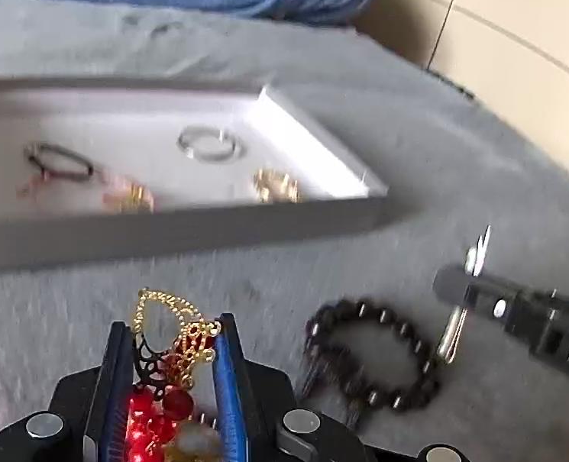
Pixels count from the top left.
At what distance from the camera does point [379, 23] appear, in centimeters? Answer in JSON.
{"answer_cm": 180.8}
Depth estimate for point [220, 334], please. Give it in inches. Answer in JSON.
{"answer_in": 4.6}
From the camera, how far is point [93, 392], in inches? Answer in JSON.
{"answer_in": 3.3}
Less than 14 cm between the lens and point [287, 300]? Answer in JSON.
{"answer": false}
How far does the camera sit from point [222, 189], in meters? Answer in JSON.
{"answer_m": 0.343}
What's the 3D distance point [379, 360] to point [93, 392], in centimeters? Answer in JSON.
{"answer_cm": 20.1}
